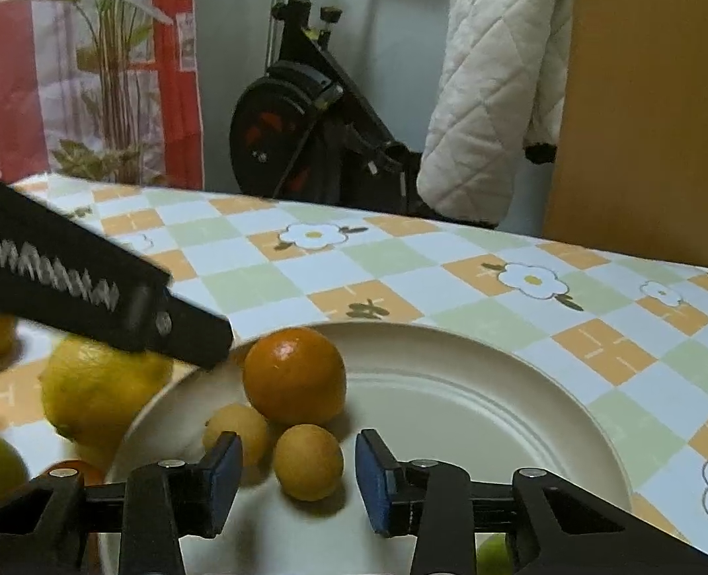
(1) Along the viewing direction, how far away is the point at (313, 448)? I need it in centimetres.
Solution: About 17.2 centimetres.
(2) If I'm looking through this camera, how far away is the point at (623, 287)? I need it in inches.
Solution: About 14.3 inches.
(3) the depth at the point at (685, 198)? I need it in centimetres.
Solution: About 46.0 centimetres.
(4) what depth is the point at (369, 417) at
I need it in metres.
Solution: About 0.220 metres.
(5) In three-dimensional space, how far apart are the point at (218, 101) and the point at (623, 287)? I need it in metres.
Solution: About 1.454 metres.
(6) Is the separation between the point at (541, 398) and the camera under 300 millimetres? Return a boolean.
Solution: True
